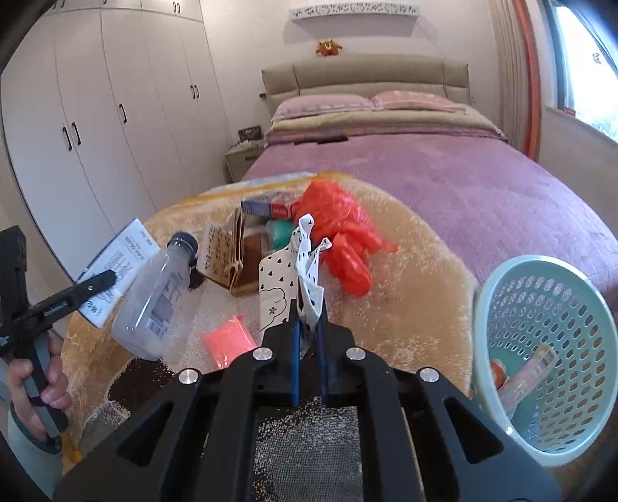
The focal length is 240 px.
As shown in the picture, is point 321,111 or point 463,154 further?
point 321,111

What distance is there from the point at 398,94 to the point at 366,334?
1.77m

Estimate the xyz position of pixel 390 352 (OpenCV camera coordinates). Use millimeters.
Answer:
(62, 78, 161)

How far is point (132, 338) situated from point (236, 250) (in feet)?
0.44

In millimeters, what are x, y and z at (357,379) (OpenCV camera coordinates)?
(16, 43, 71)

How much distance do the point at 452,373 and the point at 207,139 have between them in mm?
2207

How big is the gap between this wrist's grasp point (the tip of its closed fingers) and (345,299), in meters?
0.09

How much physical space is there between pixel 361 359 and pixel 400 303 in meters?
0.13

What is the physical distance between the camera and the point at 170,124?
4.292 feet

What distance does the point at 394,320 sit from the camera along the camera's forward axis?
0.594 feet

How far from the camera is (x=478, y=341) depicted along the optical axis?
16.1cm

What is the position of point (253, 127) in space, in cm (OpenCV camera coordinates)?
(-55.3, -124.8, 214.6)

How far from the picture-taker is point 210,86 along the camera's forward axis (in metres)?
1.73

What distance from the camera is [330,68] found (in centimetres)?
157.2

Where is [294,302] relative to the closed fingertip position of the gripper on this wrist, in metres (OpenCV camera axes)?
(-0.008, -0.010, -0.009)

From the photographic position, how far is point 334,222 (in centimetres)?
20.2

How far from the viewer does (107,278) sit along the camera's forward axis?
0.19 m

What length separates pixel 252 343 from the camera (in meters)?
0.17

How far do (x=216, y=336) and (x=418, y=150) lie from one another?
1198 mm

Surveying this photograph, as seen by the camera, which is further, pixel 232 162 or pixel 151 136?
pixel 232 162

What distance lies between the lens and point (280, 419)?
138 mm

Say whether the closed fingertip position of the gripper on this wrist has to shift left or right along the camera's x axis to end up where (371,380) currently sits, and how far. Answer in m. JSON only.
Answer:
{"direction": "right", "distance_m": 0.019}

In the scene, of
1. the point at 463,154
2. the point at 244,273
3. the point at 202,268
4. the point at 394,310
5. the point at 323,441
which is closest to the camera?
the point at 323,441

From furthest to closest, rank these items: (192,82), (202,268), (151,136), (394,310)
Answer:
(192,82) → (151,136) → (202,268) → (394,310)

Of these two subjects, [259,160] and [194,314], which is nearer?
[194,314]

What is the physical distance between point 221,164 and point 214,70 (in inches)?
41.21

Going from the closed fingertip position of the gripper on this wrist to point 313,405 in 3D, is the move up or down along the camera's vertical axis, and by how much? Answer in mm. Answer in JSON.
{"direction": "down", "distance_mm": 74}
